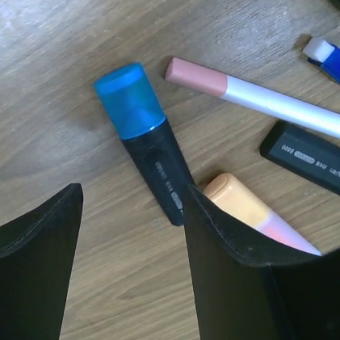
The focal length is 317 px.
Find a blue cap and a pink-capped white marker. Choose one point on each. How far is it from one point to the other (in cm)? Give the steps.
Blue cap: pixel (130, 102), depth: about 15.5 cm
Pink-capped white marker: pixel (264, 99), depth: about 16.8 cm
Gap in the image plane: about 7.1 cm
Depth gap = 16.8 - 15.5 = 1.3 cm
Total distance = sqrt(gap in the image plane^2 + depth gap^2) = sqrt(7.1^2 + 1.3^2) = 7.2 cm
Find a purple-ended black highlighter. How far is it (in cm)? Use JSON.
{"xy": [325, 168], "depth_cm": 18.6}
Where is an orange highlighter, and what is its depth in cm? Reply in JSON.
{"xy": [240, 203], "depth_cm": 19.0}
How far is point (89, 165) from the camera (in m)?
0.19
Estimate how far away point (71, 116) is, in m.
0.17
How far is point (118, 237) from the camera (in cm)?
21.8
